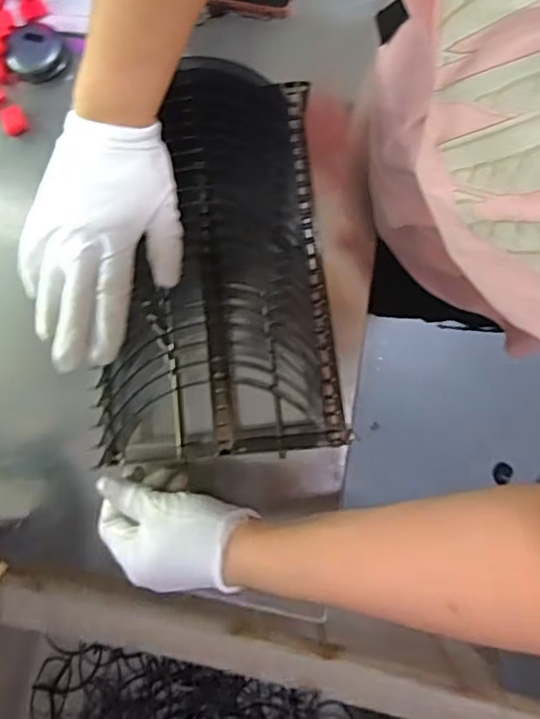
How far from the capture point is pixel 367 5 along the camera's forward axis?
51.7cm

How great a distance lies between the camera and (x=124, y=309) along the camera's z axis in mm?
397

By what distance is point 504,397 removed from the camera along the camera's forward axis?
136.6 centimetres

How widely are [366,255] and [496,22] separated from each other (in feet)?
1.517

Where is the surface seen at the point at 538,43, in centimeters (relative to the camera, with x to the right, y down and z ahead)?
(11.6, -13.8, 22.4)

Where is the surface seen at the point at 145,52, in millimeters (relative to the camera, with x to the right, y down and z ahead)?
(-78, -195, 317)

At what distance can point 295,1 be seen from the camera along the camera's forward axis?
50.6 centimetres

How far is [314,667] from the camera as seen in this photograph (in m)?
0.668

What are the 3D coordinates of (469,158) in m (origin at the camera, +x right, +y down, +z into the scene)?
(0.107, -0.114, 0.300)

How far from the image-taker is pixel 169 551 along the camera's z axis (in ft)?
1.540

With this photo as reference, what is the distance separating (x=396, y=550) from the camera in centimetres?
43.2

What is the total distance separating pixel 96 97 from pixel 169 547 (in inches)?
12.58

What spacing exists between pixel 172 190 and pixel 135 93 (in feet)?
0.244

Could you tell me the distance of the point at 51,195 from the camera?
1.239 feet

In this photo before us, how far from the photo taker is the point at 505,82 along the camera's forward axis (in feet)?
0.808
